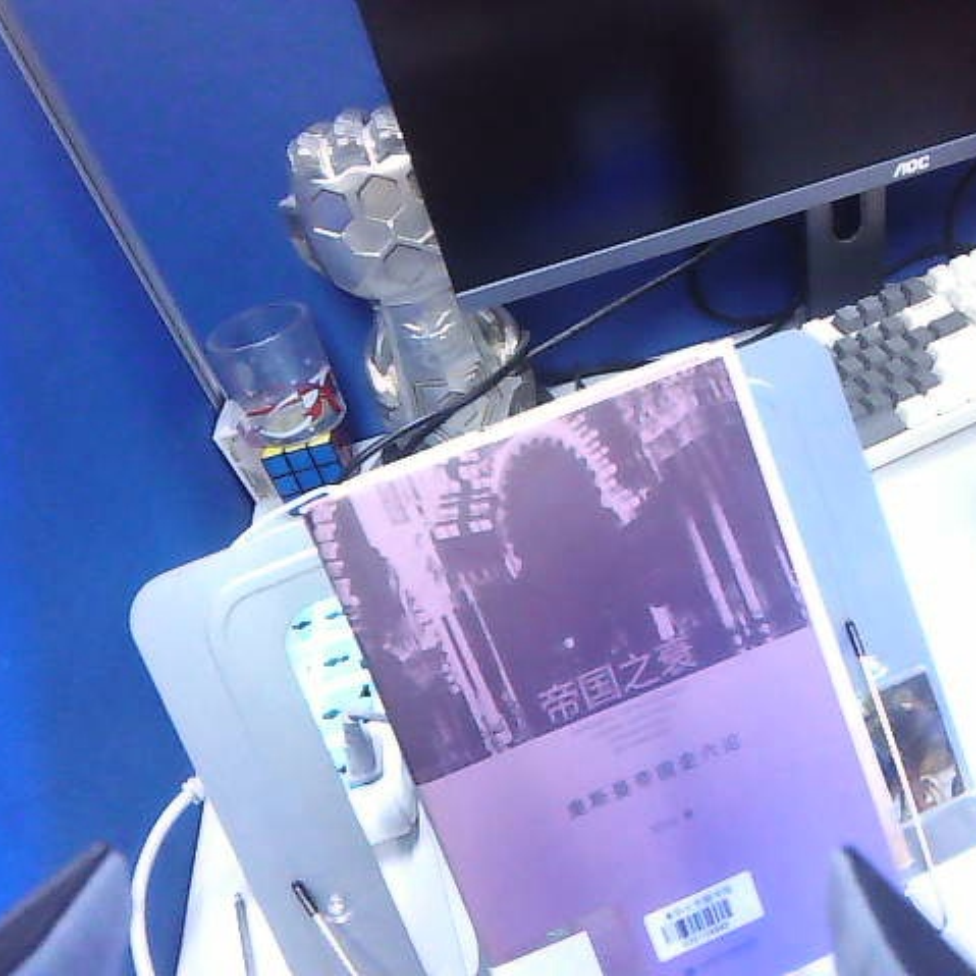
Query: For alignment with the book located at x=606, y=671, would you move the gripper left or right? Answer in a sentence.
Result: In this image, the book located at x=606, y=671 sits on the gripper's right.
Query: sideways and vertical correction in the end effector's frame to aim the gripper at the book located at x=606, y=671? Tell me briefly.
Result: You'd move 2.2 cm to the right and 12.6 cm down.
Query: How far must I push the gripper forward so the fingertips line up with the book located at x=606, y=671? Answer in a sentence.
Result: Counting only the direction the gripper points, the book located at x=606, y=671 is ahead of the jaw tips by 17.9 cm.
